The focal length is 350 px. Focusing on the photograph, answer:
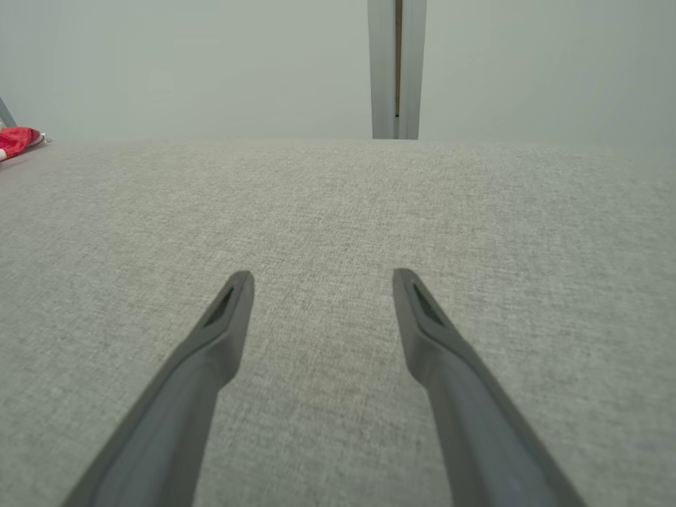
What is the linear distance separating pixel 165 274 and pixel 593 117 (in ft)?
1.875

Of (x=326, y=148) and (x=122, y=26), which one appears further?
(x=122, y=26)

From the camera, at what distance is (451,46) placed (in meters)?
0.480

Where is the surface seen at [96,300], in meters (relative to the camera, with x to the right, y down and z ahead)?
(-0.105, 0.021, 0.142)

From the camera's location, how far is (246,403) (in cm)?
10.2

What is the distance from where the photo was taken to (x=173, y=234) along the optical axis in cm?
17.6

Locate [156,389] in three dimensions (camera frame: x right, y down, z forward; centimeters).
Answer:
(-3.6, 2.7, 6.5)

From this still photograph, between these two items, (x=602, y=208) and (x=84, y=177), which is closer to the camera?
(x=602, y=208)

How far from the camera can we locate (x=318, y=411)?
9.9 cm

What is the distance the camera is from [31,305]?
0.143 meters

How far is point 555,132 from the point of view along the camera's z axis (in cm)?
51.1

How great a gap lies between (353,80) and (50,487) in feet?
1.895

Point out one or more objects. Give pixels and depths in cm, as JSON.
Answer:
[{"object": "pale wall", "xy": [176, 64], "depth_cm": 61.1}, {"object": "upright grey post", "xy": [396, 70], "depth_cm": 52.3}]

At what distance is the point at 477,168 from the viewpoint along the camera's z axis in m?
0.210

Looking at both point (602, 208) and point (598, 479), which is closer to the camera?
point (598, 479)

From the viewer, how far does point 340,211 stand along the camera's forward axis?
0.179m

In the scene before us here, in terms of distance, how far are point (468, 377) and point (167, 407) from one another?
0.062 m

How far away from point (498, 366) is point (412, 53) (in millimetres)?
509
